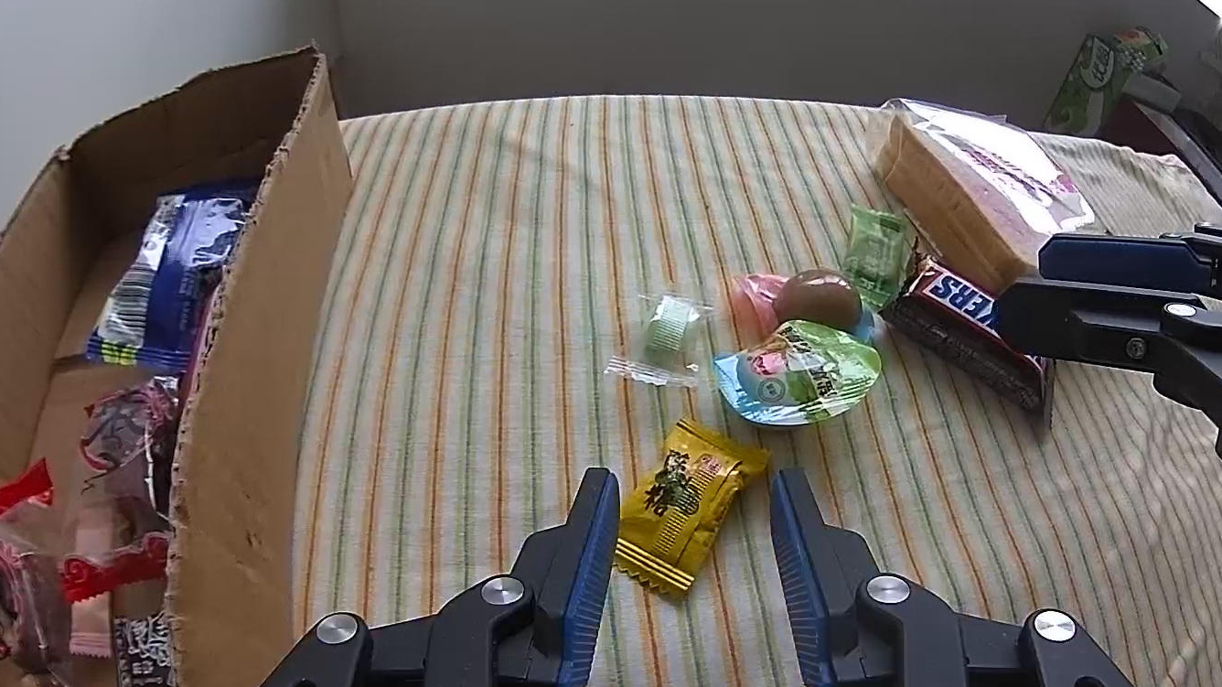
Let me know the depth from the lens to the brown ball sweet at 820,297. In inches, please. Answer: 6.9 inches.
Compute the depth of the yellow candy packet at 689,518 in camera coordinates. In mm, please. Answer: 135 millimeters.
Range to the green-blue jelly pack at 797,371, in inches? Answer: 6.0 inches.
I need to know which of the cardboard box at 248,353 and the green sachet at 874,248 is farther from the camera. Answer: The green sachet.
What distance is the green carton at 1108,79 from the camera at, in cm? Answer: 65.7 centimeters.
